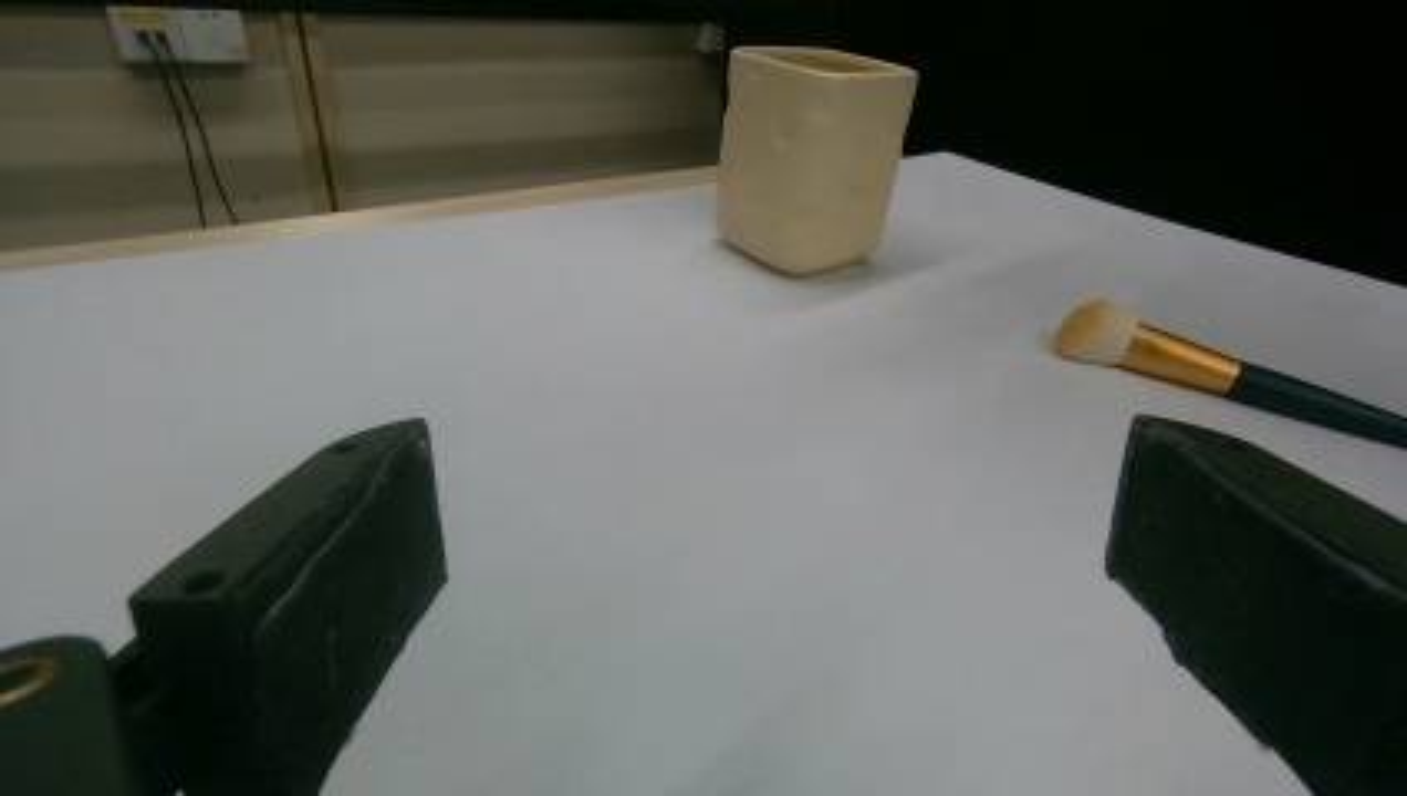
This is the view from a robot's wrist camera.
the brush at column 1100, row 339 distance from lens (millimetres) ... 344
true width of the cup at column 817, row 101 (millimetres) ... 97
